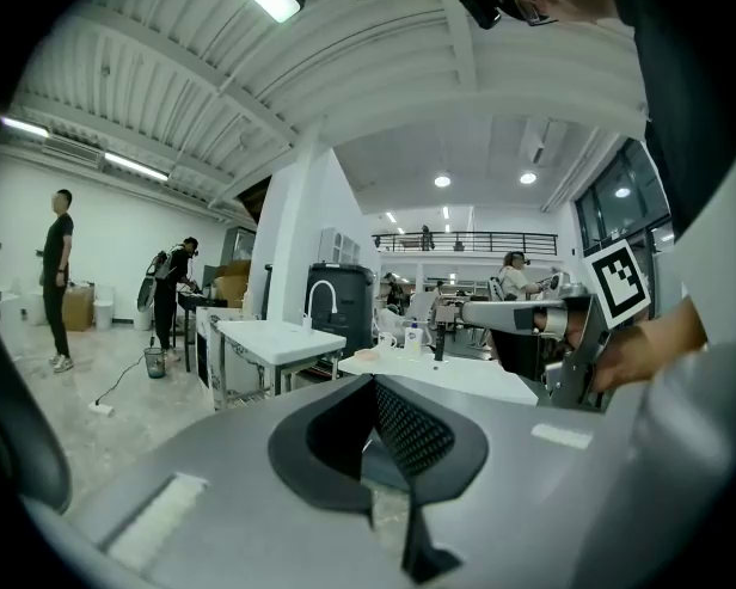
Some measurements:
Q: Tell me how far into the scene the point at (476, 367) sits, measured from the camera.
A: Around 0.72 metres.
Q: Is the point at (486, 222) further back in the scene than the point at (363, 204)?
A: no
Q: Can you tell how far the point at (434, 165) is from the camera?
A: Depth: 4.93 metres.
Q: Checking: how far is the point at (464, 133) from my camera right now?
A: About 3.51 metres from the camera.
Q: Is the gap between the camera and the point at (390, 225) smaller than 9.8 metres?
A: yes
Q: Estimate, in the real 3D scene, the distance from the point at (363, 204) to the point at (464, 133).
A: Looks like 4.43 metres.
Q: In this picture, how far from the camera is the point at (445, 290)?
A: Estimated at 6.37 metres.
